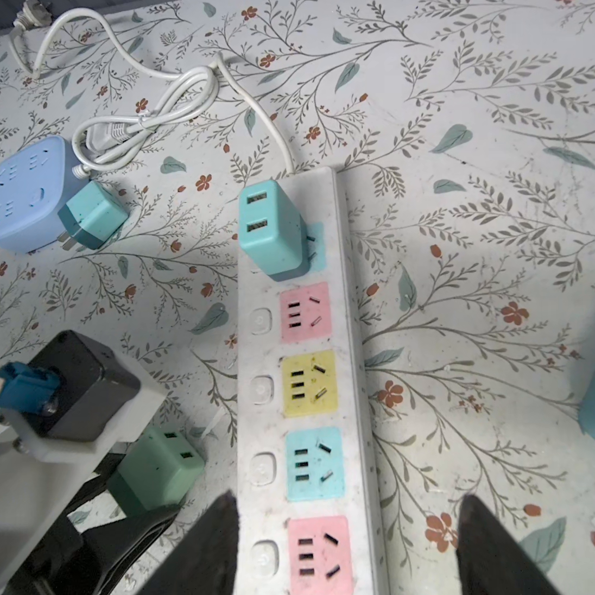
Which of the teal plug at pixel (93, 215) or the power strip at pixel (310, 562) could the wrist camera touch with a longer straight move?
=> the teal plug
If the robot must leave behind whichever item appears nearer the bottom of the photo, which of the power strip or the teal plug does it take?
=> the teal plug
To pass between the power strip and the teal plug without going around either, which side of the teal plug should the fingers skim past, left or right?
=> right
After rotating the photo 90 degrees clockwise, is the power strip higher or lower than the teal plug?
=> lower
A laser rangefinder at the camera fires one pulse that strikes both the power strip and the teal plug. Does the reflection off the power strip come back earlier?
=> yes
